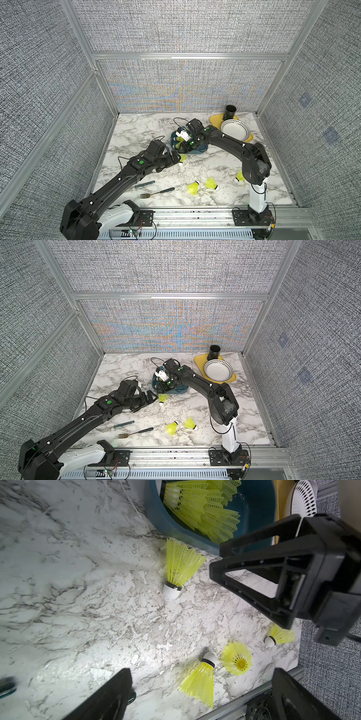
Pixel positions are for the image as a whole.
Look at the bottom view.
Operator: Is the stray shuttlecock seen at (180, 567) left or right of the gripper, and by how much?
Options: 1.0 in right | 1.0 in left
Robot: 1.0 in left
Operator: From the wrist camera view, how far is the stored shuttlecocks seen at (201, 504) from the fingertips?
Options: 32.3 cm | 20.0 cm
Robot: 20.0 cm
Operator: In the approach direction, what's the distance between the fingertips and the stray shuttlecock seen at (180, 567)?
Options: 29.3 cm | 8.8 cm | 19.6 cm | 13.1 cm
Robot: 13.1 cm
